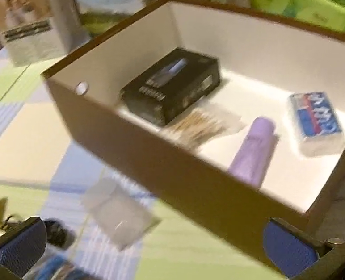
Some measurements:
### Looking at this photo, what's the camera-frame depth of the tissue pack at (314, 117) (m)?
0.374 m

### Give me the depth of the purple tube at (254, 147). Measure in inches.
14.6 in

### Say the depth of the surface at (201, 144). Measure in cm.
41.8 cm

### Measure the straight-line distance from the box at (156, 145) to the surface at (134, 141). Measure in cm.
3.4 cm

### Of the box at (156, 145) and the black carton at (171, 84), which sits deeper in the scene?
the black carton

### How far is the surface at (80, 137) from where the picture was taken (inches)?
16.8 in

